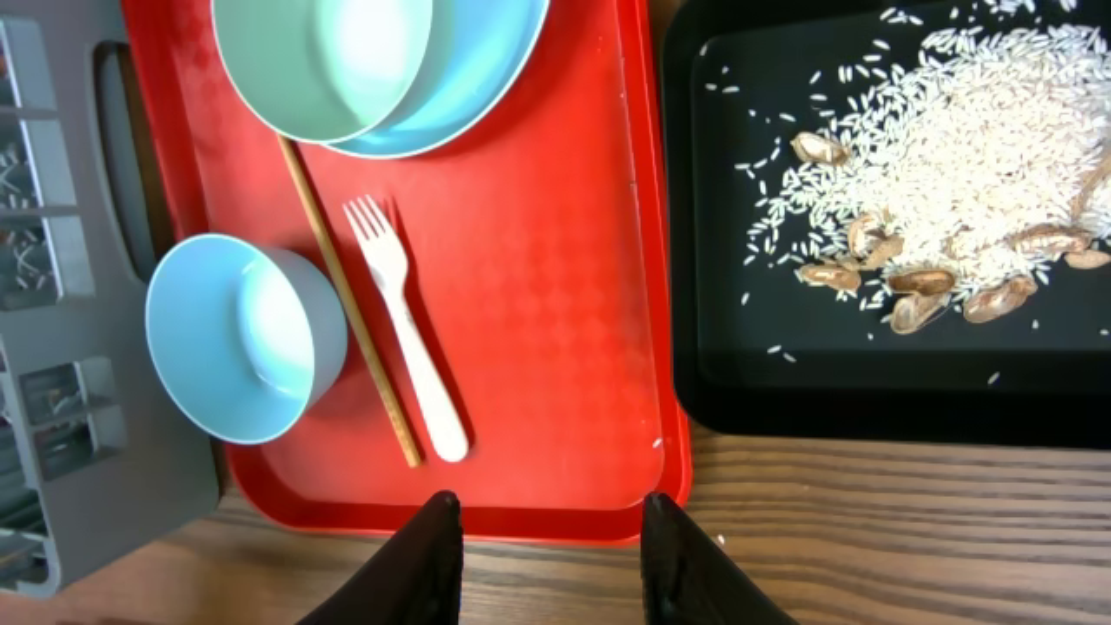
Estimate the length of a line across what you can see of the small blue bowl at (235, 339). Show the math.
True size ≈ 11.7 cm
Edges: (170, 399), (308, 260)
Size in the image = sqrt((308 - 170)^2 + (399 - 260)^2) = 196 px
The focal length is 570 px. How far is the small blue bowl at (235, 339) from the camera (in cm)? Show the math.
Distance = focal length * true size / size in the image = 570 * 11.7 / 196 = 34.0 cm
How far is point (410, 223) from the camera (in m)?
0.32
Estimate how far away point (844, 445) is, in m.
0.27
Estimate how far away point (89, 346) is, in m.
0.32
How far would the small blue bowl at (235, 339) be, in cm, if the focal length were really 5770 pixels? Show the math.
Distance = focal length * true size / size in the image = 5770 * 11.7 / 196 = 344.4 cm
